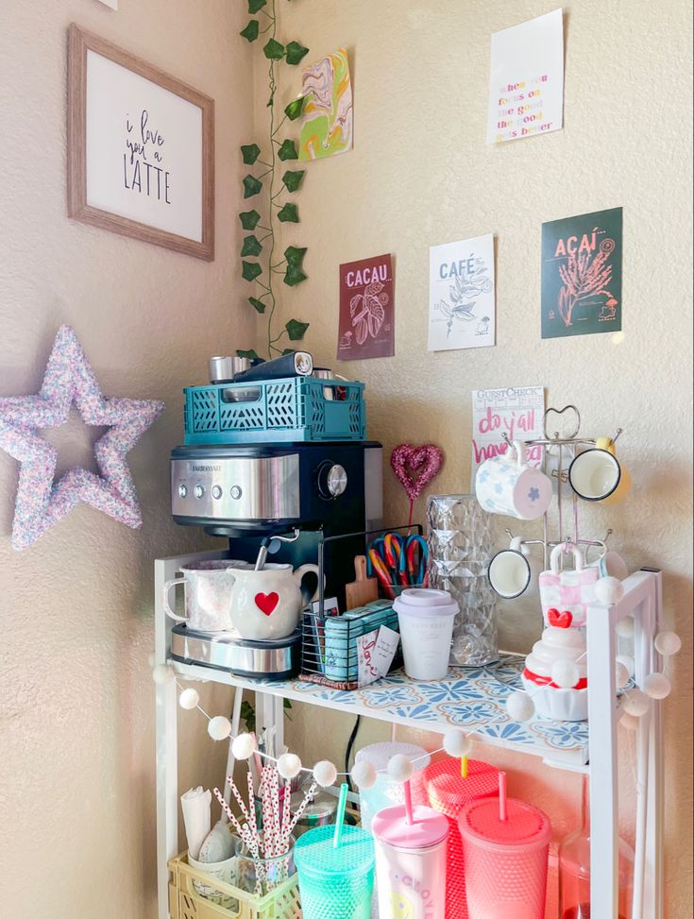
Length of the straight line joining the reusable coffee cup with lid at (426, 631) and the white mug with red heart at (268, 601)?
0.7 feet.
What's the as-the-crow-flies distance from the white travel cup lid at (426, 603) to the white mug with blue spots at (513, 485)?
0.6 feet.
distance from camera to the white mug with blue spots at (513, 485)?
3.9 feet.
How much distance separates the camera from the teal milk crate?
4.4 feet.
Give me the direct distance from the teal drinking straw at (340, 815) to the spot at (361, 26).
4.1 feet.
